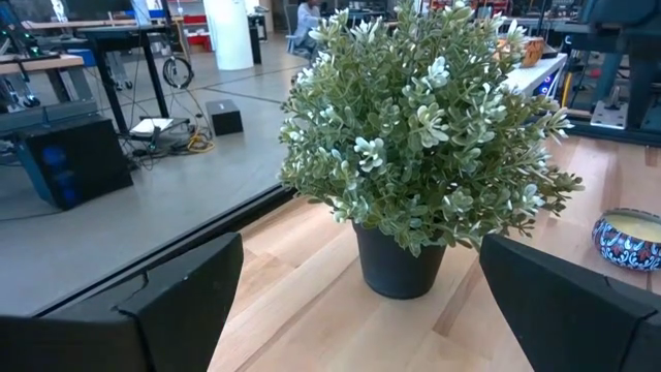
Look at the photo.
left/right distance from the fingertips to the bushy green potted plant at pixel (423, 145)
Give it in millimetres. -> Right: 35 millimetres
